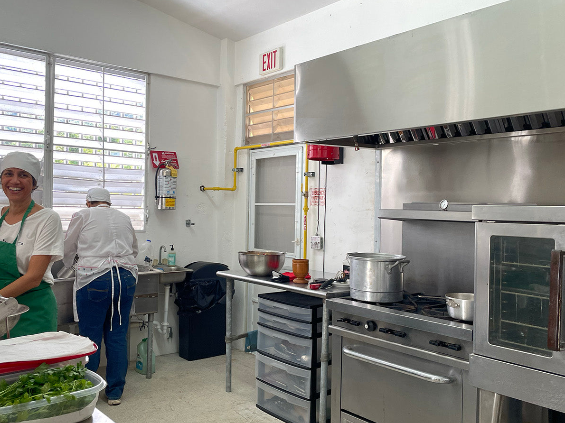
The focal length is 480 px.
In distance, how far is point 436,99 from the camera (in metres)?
2.67

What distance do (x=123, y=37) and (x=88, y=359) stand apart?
2979 millimetres

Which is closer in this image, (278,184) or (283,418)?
(283,418)

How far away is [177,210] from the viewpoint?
5040 millimetres

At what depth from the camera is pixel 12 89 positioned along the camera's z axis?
400cm

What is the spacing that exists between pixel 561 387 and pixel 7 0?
461 centimetres

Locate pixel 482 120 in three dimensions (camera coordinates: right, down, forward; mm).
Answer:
(1119, -509, 2768)

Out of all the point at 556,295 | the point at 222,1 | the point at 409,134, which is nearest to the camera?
the point at 556,295

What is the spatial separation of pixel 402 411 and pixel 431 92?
5.76 ft

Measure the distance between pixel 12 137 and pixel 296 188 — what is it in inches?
99.9

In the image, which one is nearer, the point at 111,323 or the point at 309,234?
the point at 111,323

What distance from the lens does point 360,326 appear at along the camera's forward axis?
2917mm

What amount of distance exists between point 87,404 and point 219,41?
4798 mm

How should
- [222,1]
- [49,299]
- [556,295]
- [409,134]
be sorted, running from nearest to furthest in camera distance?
1. [556,295]
2. [49,299]
3. [409,134]
4. [222,1]

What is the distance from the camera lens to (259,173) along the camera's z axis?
17.0 ft

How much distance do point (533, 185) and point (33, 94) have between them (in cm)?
391

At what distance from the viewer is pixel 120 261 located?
3.73 metres

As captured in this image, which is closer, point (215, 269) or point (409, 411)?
point (409, 411)

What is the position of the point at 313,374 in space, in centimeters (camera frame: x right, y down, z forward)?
(20, 109, 323)

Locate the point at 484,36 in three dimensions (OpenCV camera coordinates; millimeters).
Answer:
(1015, -884, 2496)

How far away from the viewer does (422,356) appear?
8.43ft

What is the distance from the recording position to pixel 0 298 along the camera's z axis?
161 centimetres

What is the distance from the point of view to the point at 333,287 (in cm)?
326
